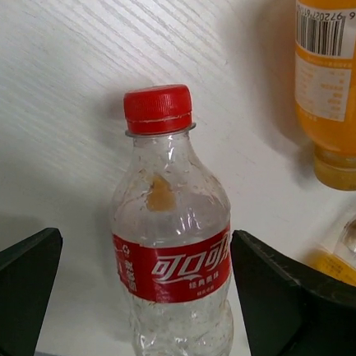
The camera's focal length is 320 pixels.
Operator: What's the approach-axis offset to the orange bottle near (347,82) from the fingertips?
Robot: 5.0 centimeters more.
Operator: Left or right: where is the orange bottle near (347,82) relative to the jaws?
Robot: Should be right.
